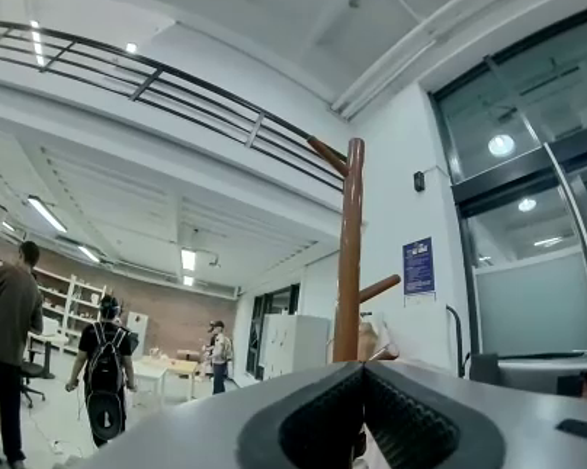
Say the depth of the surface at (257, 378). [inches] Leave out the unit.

201.4

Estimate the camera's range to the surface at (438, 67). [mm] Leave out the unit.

2144

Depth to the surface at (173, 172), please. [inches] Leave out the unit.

69.9

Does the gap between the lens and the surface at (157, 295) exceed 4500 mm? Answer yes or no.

Yes.

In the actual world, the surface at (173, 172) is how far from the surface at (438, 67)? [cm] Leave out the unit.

328.6

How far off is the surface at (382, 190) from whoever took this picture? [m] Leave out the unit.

2.324

